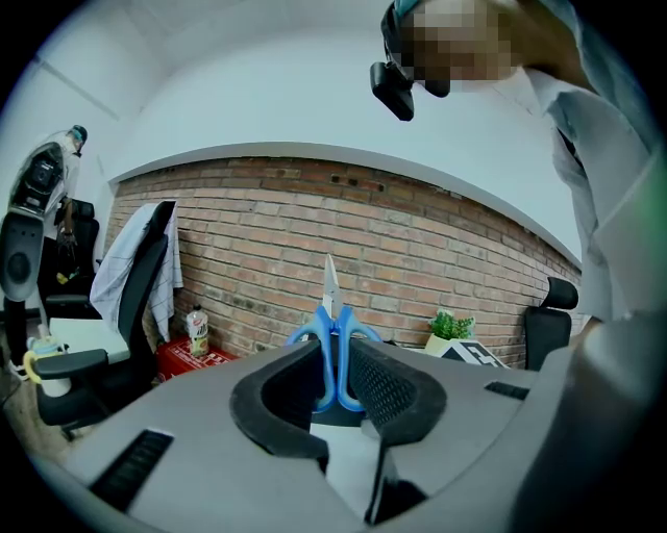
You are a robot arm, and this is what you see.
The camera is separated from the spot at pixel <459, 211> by 61.8 cm.
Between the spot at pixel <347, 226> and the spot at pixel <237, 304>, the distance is 59.7 cm.
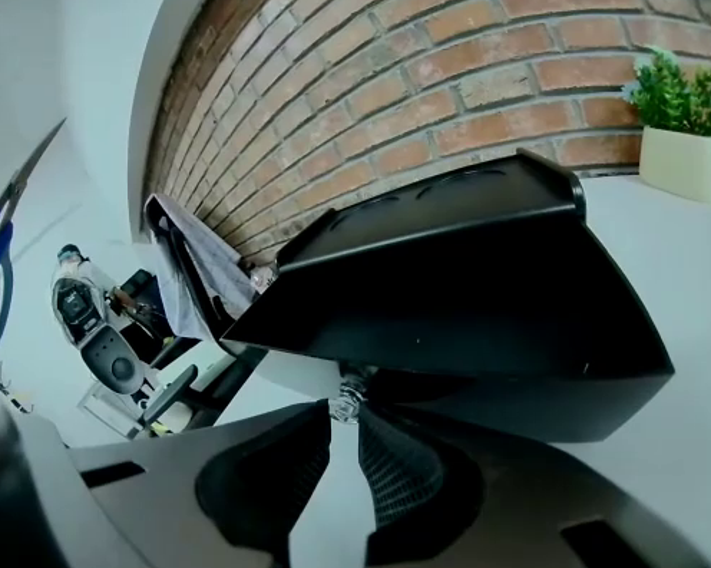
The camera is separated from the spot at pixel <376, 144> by 38.8 cm.
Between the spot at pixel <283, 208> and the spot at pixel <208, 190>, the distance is 41.2 cm.
